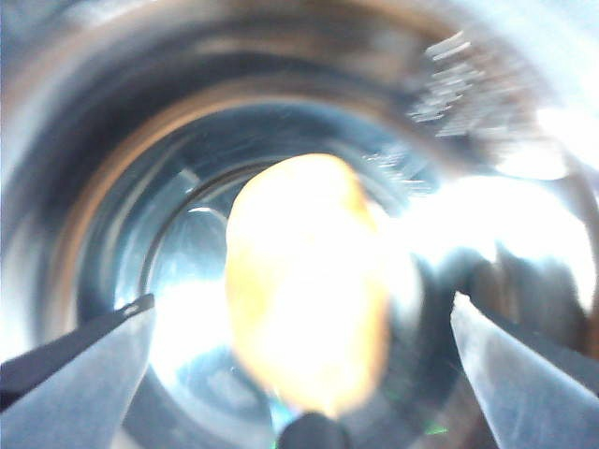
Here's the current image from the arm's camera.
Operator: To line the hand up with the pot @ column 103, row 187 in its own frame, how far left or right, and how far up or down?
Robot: Left: 8.6 centimeters / up: 2.2 centimeters.
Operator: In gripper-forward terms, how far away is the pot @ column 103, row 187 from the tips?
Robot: 5.7 centimeters.
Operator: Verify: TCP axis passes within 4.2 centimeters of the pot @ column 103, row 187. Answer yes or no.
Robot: No.
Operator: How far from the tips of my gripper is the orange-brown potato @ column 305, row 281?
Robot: 0.7 centimeters.
